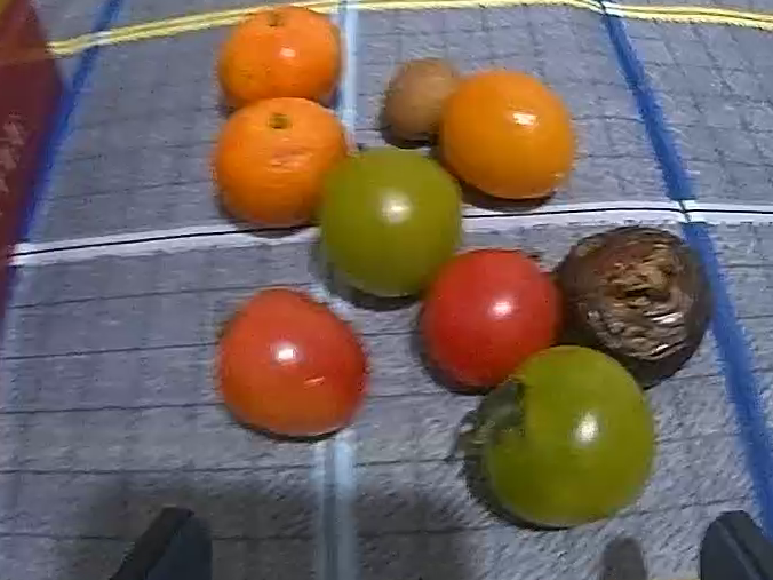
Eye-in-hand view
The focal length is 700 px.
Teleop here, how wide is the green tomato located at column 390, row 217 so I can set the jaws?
3.4 cm
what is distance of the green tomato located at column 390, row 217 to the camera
15.9 cm
